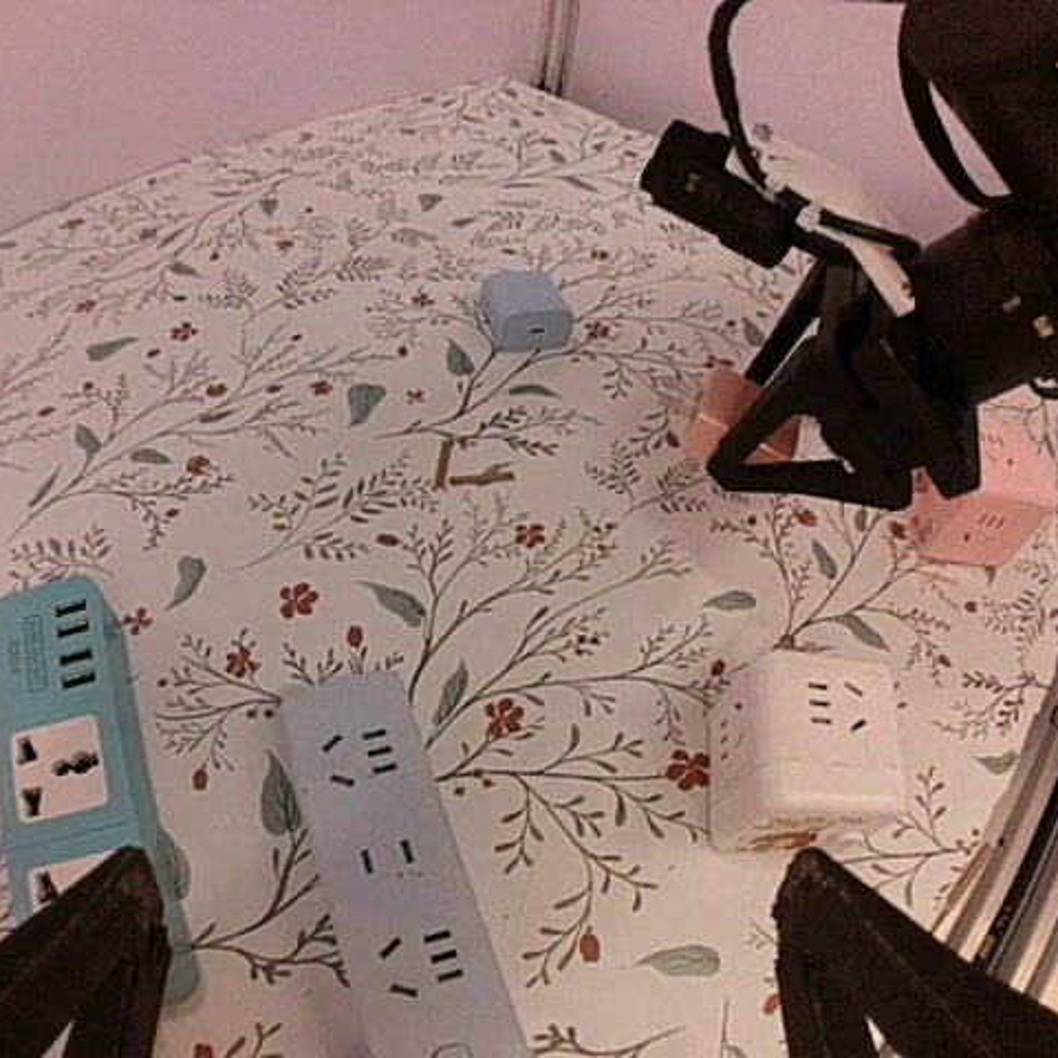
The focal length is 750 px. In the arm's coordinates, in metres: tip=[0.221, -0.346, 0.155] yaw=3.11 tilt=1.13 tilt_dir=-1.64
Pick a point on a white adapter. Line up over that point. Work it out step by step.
White adapter: at (422, 964)
Going straight down, the gripper lands at: (431, 978)
Error right in the image ≈ -0.003 m
Error up in the image ≈ 0.004 m
Image right, in the arm's axes = (cos(yaw), sin(yaw)) = (cos(3.11), sin(3.11)) = (-1.000, 0.032)
Image up, in the arm's axes = (-sin(yaw), cos(yaw)) = (-0.032, -1.000)
Move = error right × image right + error up × image up = -0.003 × (-1.000, 0.032) + 0.004 × (-0.032, -1.000) = (0.003, -0.004) m
Goal = tip + move = (0.221, -0.346) + (0.003, -0.004) = (0.224, -0.350) m
Distance to move = √(0.003² + (-0.004)²) = 0.005 m
Already lined up (within 0.02 m)? 0.005 < 0.02, so yes
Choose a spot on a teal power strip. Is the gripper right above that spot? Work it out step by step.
Teal power strip: at (69, 750)
Going straight down, the gripper lands at: (431, 978)
Error right in the image ≈ -0.125 m
Error up in the image ≈ 0.061 m
Image right, in the arm's axes = (cos(yaw), sin(yaw)) = (cos(3.11), sin(3.11)) = (-1.000, 0.032)
Image up, in the arm's axes = (-sin(yaw), cos(yaw)) = (-0.032, -1.000)
Move = error right × image right + error up × image up = -0.125 × (-1.000, 0.032) + 0.061 × (-0.032, -1.000) = (0.123, -0.065) m
Goal = tip + move = (0.221, -0.346) + (0.123, -0.065) = (0.344, -0.411) m
Distance to move = √(0.123² + (-0.065)²) = 0.139 m
Lined up (within 0.02 m)? 0.139 ≥ 0.02, so no
